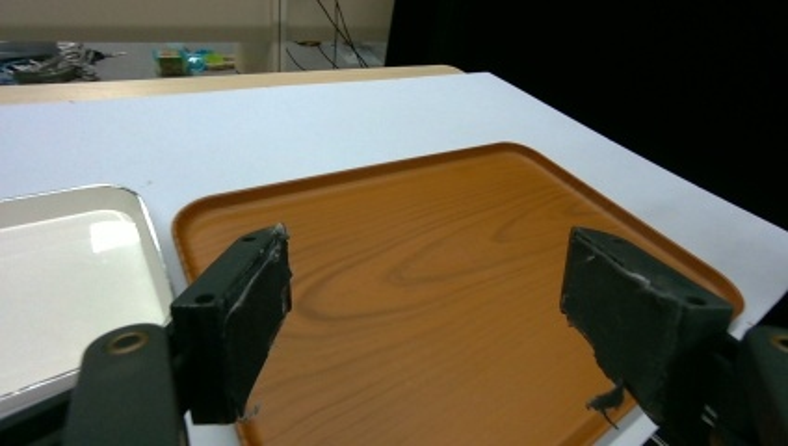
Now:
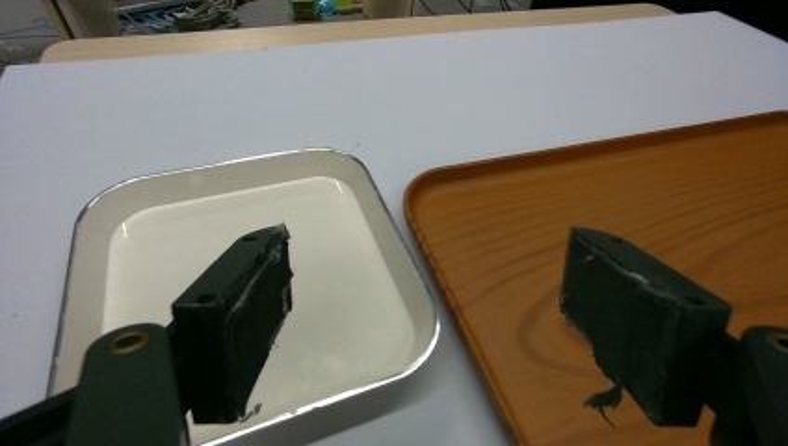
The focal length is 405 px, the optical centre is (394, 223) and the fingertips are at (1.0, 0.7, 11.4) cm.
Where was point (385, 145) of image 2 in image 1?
[173, 181]
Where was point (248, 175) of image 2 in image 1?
[25, 211]
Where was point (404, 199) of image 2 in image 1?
[173, 223]
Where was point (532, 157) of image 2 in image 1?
[300, 182]
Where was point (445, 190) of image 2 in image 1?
[218, 214]
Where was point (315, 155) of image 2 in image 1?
[94, 191]
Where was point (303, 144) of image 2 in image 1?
[88, 181]
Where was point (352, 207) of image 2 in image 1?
[128, 234]
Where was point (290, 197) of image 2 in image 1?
[68, 230]
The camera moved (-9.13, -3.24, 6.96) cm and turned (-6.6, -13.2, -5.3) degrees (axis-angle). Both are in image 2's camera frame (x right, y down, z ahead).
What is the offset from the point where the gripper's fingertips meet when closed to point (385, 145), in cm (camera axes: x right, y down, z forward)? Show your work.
In image 1: (173, 181)
Lens distortion: small
With the camera's turn undone = (173, 181) rotated by (6.6, 13.2, 5.3) degrees = (286, 124)
Shift in x = 286 - 385 = -99 px
Pixels from centre = 286 - 394 = -108 px
Depth = (focal length * move right - pixels from centre * move ahead) / shift = (405 * (-9.13) - (-108) * 6.96) / (-99) = (-3697.65 - (-751.68)) / (-99) = -2945.97 / (-99) = 29.8 cm
Right of the camera = (x - centre x) * depth / focal length = (385 - 394) * 29.8 / 405 = -0.7 cm
Down from the camera = (y - centre y) * depth / focal length = (145 - 223) * 29.8 / 405 = -5.7 cm
From the fingertips = (right, down, depth) - fingertips = (-0.7, -5.7, 29.8) - (1.0, 0.7, 11.4) = (-1.7, -6.4, 18.4) cm
If I closed now, would that point be between the fingertips? no
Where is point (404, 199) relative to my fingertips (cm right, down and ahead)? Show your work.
In image 1: (173, 223)
Lens distortion: small
With the camera's turn undone = (173, 223) rotated by (6.6, 13.2, 5.3) degrees = (284, 163)
Shift in x = 284 - 404 = -120 px
Pixels from centre = 284 - 394 = -110 px
Depth = (focal length * move right - pixels from centre * move ahead) / shift = (405 * (-9.13) - (-110) * 6.96) / (-120) = (-3697.65 - (-765.6)) / (-120) = -2932.05 / (-120) = 24.4 cm
Right of the camera = (x - centre x) * depth / focal length = (404 - 394) * 24.4 / 405 = 0.6 cm
Down from the camera = (y - centre y) * depth / focal length = (199 - 223) * 24.4 / 405 = -1.4 cm
From the fingertips = (right, down, depth) - fingertips = (0.6, -1.4, 24.4) - (1.0, 0.7, 11.4) = (-0.4, -2.1, 13.0) cm
If I closed now, would that point be between the fingertips? no
